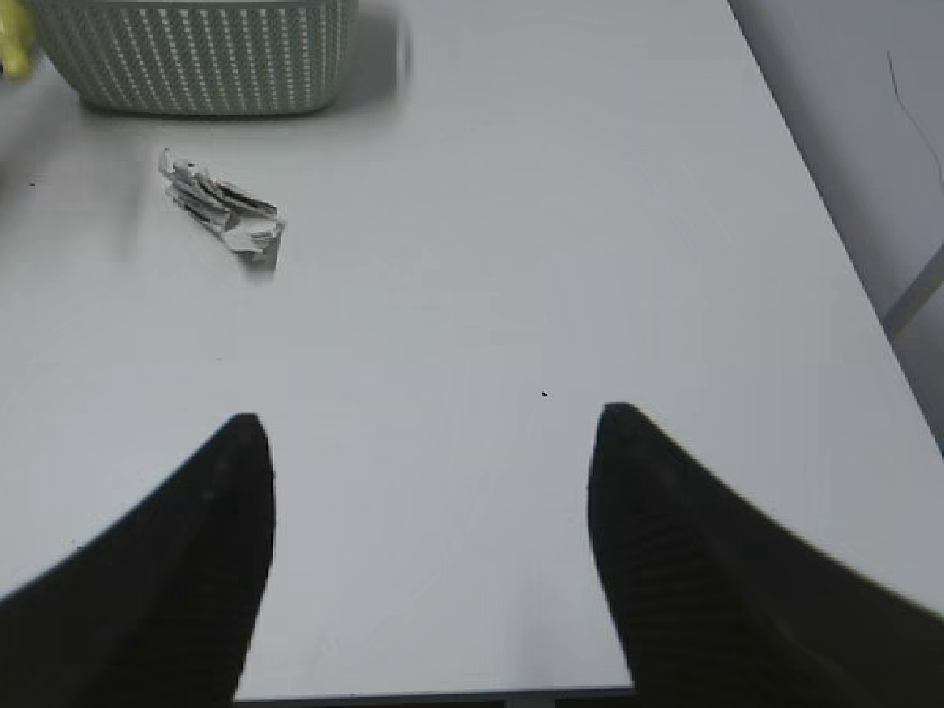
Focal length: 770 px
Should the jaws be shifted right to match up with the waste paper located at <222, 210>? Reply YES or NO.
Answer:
NO
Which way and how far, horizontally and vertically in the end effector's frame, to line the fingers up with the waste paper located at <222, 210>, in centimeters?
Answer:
The in-plane displacement from the gripper axis to the waste paper located at <222, 210> amounts to 11.3cm to the left and 5.7cm down.
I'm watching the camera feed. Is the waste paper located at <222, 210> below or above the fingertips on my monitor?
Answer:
The waste paper located at <222, 210> appears above the fingertips in the 2D image.
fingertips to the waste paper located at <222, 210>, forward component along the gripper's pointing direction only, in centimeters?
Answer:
Along the gripper's pointing direction, the waste paper located at <222, 210> lies ahead of the fingertips by 32.3cm.
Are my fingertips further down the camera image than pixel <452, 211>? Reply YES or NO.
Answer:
YES.
